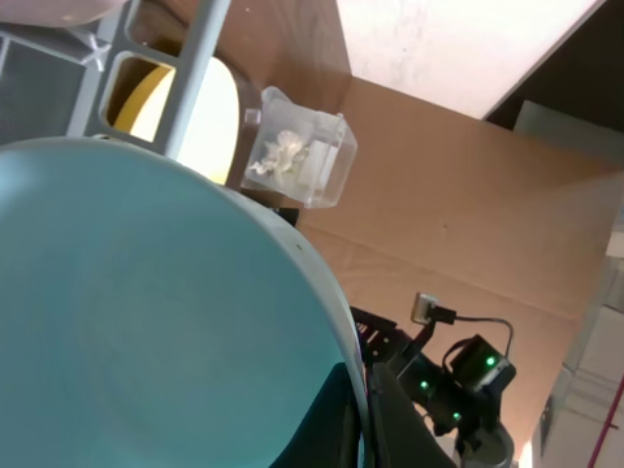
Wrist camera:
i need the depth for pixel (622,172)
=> roughly 38.8 inches
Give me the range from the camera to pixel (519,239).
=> roughly 40.5 inches
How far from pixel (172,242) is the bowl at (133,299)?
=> roughly 1.0 inches
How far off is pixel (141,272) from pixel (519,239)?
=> roughly 42.0 inches
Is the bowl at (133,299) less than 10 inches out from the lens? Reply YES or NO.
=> YES
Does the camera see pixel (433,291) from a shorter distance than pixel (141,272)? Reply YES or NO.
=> NO
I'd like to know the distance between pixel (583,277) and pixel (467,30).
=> roughly 28.0 inches
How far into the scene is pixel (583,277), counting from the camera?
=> roughly 39.4 inches
